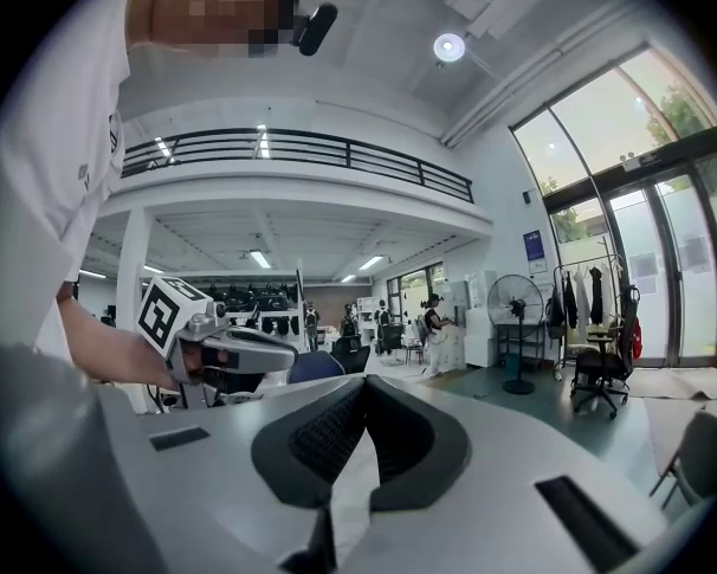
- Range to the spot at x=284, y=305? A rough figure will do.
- 181cm.
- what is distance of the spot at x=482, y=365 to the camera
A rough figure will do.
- 249cm.
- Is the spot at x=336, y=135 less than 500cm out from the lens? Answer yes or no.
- Yes.
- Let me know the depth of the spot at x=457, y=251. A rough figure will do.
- 358cm.
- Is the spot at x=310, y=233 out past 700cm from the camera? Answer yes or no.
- No.
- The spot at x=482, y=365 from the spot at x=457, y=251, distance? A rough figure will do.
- 237cm.
